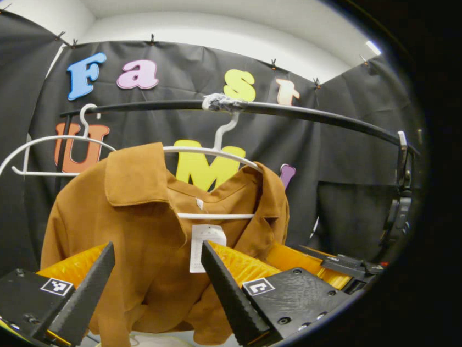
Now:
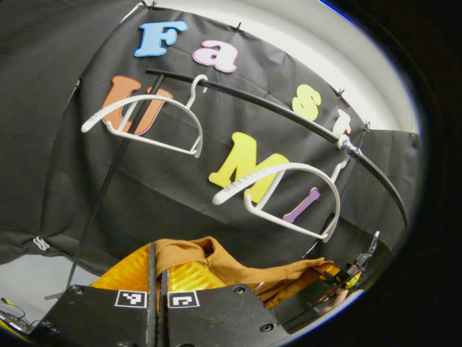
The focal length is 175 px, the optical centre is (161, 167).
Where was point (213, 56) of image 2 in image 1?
[135, 77]
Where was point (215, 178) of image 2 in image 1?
hidden
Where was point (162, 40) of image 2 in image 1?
[88, 77]
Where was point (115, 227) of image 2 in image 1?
hidden
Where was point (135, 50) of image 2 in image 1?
[68, 94]
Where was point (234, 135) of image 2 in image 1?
[175, 144]
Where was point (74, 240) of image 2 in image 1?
hidden
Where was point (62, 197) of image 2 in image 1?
hidden
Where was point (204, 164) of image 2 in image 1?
hidden
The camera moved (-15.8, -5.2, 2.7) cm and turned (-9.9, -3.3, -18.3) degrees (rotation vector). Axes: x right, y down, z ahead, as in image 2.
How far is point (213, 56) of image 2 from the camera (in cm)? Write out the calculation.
Same point in image 1: (135, 77)
Lens distortion: too large to triangulate
Estimated depth: about 69.1 cm
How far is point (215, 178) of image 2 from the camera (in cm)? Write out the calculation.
Same point in image 1: hidden, so can't triangulate
Estimated depth: about 78.1 cm
